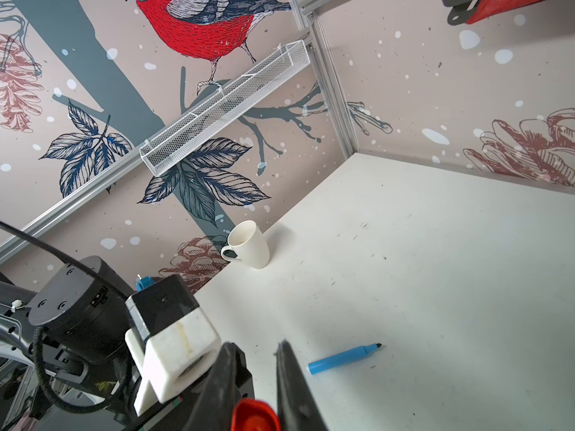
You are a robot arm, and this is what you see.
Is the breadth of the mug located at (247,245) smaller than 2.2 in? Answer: no
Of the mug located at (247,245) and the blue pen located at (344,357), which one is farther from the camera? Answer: the mug
